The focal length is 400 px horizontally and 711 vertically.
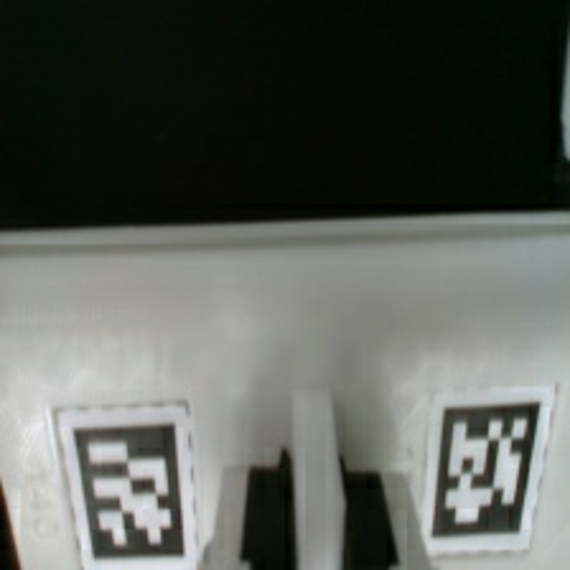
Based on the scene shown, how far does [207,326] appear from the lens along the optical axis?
0.253 ft

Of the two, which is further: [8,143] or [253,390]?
[8,143]

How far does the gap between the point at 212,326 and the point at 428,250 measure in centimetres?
4.2

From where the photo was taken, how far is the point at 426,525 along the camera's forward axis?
87 mm

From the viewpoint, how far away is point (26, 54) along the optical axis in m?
0.10

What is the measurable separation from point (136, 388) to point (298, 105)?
2.11 inches

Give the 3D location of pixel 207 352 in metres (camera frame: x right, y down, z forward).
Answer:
(-0.016, 0.008, 0.078)

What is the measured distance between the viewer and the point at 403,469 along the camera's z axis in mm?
84

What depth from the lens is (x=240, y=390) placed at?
8.0cm

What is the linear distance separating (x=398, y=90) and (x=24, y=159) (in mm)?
94

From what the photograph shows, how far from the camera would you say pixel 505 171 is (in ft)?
0.35

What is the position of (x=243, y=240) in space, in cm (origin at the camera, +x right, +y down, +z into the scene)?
(-0.9, -0.4, 7.5)

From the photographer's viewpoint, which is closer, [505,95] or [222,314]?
[222,314]

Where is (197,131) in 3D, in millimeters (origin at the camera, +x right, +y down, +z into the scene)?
(-23, -21, 101)

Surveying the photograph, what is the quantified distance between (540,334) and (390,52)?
49 millimetres

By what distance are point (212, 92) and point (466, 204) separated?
0.223 ft

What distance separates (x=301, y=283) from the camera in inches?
3.00

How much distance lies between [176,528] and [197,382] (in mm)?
20

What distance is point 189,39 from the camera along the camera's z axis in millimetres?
97

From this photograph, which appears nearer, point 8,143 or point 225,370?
point 225,370

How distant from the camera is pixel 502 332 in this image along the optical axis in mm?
79
